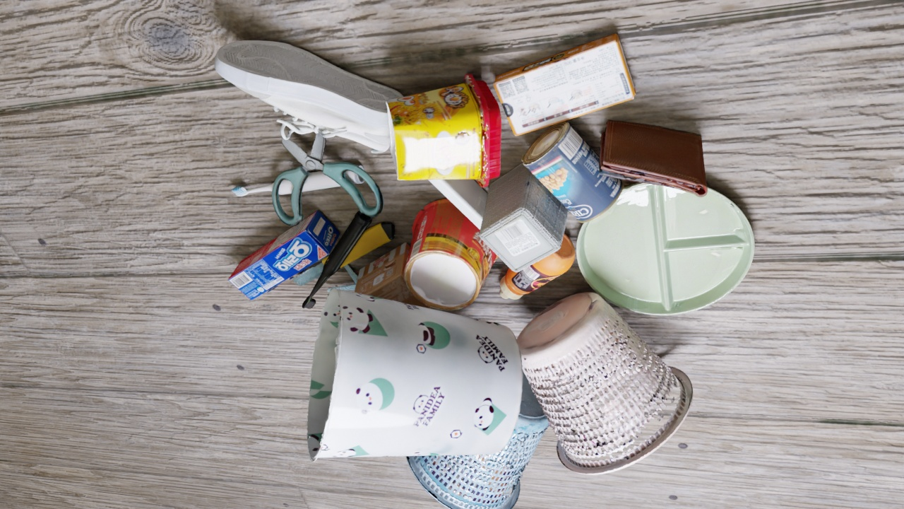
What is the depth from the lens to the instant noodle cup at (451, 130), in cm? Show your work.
Edges: (391, 130), (501, 130)
True size parallel to the image plane ≈ 13.3 cm
Apparent size = 501 - 391 = 110 px
Focal length ≈ 650 px
Depth = focal length × true size / apparent size = 650 × 13.3 / 110 = 78.6 cm
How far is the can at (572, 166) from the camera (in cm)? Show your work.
Edges: (539, 136), (607, 209)
True size parallel to the image plane ≈ 12.5 cm
Apparent size = √((607 - 539)² + (209 - 136)²) = 100 px
Depth = focal length × true size / apparent size = 650 × 12.5 / 100 = 81.2 cm
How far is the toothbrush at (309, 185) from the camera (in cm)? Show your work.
Edges: (233, 193), (356, 175)
True size parallel to the image plane ≈ 18.4 cm
Apparent size = √((356 - 233)² + (193 - 175)²) = 124 px
Depth = focal length × true size / apparent size = 650 × 18.4 / 124 = 96.5 cm
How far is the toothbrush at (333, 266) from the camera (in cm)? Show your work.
Edges: (365, 214), (303, 308)
True size parallel to the image plane ≈ 17.6 cm
Apparent size = √((365 - 303)² + (308 - 214)²) = 113 px
Depth = focal length × true size / apparent size = 650 × 17.6 / 113 = 101.2 cm
